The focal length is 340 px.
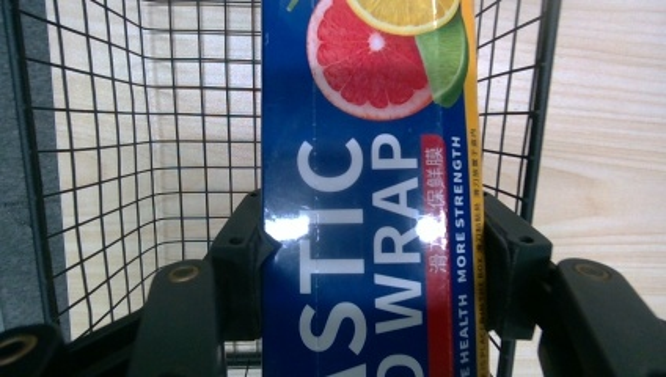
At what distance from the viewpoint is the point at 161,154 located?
17.0cm

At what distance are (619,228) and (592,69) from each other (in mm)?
92

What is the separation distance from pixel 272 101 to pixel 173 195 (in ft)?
0.409

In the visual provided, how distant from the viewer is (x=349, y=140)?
0.072 meters

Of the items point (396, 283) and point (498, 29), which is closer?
point (396, 283)

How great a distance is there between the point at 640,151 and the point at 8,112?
3.714ft

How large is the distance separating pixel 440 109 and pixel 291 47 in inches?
1.34

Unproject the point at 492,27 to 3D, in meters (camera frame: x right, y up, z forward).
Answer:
(0.080, 0.082, 0.171)

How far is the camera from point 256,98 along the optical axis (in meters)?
0.170

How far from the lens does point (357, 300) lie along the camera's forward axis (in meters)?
0.071

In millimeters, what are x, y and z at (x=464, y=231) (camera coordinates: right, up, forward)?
(28, -9, 72)

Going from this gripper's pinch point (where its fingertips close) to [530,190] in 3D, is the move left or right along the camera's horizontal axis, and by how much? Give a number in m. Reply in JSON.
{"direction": "right", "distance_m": 0.050}

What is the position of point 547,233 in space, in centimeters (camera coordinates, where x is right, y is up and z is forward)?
(12.2, -2.5, 19.3)

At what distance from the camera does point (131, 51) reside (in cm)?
14.8

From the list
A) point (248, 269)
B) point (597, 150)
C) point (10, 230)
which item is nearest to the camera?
point (248, 269)

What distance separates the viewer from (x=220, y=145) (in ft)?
0.565

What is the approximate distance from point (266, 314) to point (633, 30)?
228 millimetres

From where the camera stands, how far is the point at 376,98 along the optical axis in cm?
7.2

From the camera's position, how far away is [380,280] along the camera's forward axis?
0.232 ft

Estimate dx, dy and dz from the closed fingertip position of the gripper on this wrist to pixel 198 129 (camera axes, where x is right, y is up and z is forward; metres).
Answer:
(-0.077, 0.037, 0.056)

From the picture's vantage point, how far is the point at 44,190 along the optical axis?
0.838m

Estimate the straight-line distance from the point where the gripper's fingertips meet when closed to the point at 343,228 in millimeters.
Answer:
42

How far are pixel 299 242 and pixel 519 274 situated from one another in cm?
4.5

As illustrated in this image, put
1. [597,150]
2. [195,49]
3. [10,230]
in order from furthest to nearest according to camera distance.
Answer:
[10,230] → [597,150] → [195,49]

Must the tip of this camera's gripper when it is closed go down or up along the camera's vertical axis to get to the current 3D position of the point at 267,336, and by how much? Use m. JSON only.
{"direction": "down", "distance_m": 0.024}

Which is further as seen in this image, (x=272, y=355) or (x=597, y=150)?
(x=597, y=150)
